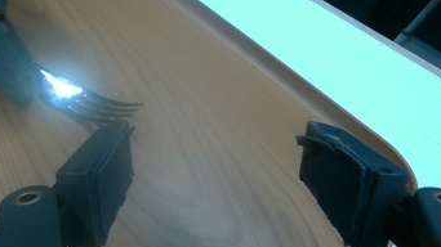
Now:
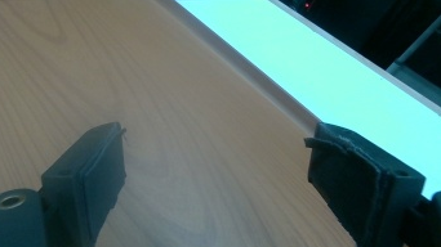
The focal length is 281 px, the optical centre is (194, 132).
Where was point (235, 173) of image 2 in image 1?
[224, 141]
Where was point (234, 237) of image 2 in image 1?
[222, 202]
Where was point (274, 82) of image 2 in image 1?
[266, 52]
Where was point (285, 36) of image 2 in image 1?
[280, 6]
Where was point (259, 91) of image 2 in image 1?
[251, 62]
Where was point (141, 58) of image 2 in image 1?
[128, 32]
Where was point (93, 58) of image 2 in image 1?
[78, 34]
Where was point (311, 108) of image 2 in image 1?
[306, 77]
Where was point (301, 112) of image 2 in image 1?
[294, 80]
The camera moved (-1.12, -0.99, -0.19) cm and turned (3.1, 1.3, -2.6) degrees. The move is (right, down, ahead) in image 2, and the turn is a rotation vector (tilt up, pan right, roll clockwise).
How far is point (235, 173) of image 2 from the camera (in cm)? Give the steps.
Same point in image 1: (224, 141)
Lens distortion: small
Corrected for the turn = (224, 141) rotated by (-3.1, -1.3, 2.6) degrees = (217, 157)
Shift in x = 217 - 235 = -18 px
Pixels from centre = 217 - 194 = 23 px
Depth = (focal length · move right - pixels from centre · move ahead) / shift = (281 · (-1.12) - 23 · (-0.19)) / (-18) = (-314.72 - (-4.37)) / (-18) = -310.35 / (-18) = 17.2 cm
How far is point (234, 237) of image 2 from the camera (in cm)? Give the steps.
Same point in image 1: (222, 202)
Lens distortion: small
Corrected for the turn = (222, 202) rotated by (-3.1, -1.3, 2.6) degrees = (212, 219)
Shift in x = 212 - 234 = -22 px
Pixels from centre = 212 - 194 = 18 px
Depth = (focal length · move right - pixels from centre · move ahead) / shift = (281 · (-1.12) - 18 · (-0.19)) / (-22) = (-314.72 - (-3.42)) / (-22) = -311.3 / (-22) = 14.2 cm
